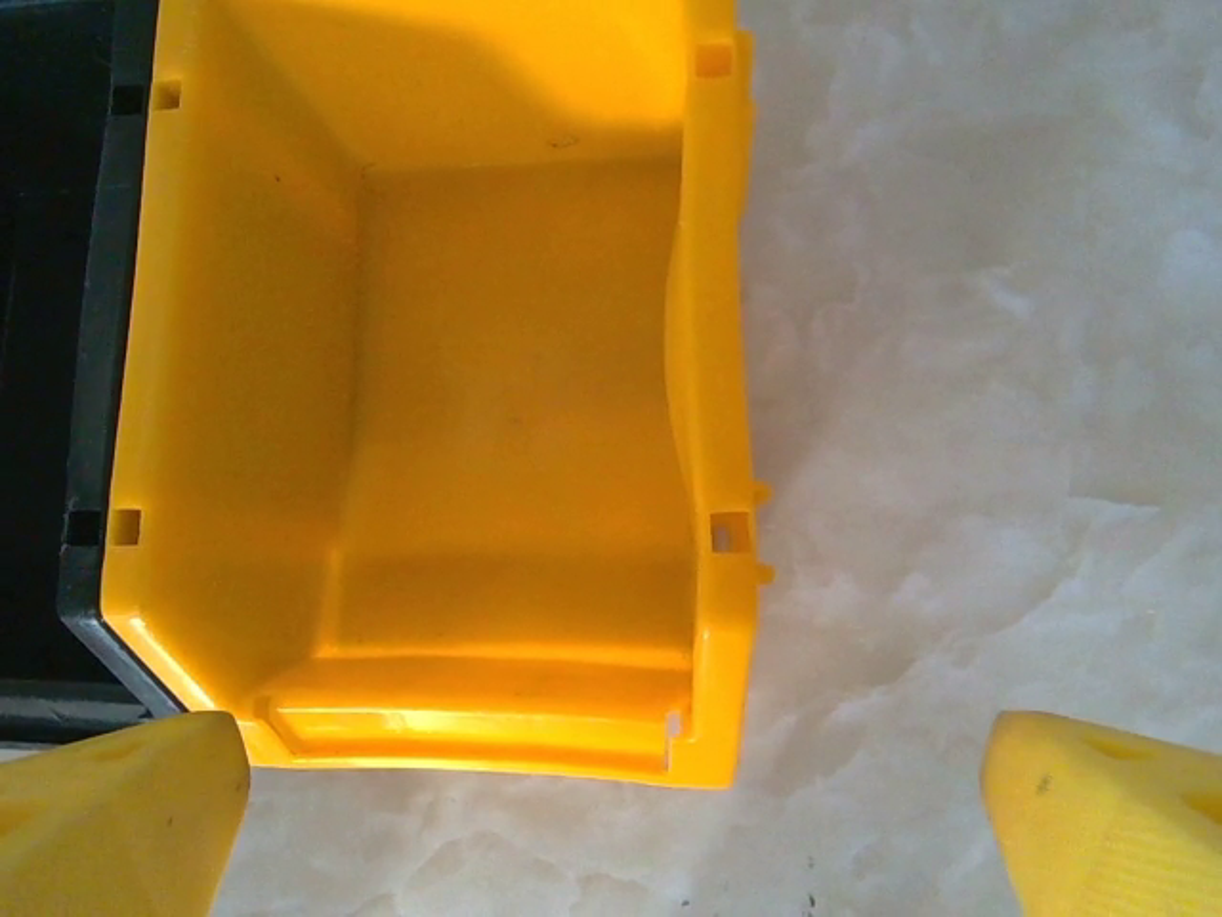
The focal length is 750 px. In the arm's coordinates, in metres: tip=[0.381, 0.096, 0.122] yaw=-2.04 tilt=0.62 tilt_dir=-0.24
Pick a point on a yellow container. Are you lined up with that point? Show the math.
Yellow container: pixel (434, 495)
Going straight down, the gripper lands at: (667, 675)
Offset right in the picture ~ -0.069 m
Offset up in the picture ~ 0.045 m
Picture right, in the arm's axes = (cos(yaw), sin(yaw)) = (cos(-2.04), sin(-2.04)) = (-0.452, -0.892)
Picture up, in the arm's axes = (-sin(yaw), cos(yaw)) = (0.892, -0.452)
Move = offset right * picture right + offset up * picture up = -0.069 * (-0.452, -0.892) + 0.045 * (0.892, -0.452) = (0.071, 0.041) m
New position = tip + move = (0.381, 0.096) + (0.071, 0.041) = (0.452, 0.137) m
Distance to move = sqrt(0.071**2 + 0.041**2) = 0.082 m
Lined up (within 0.02 m)? 0.082 >= 0.02, so no
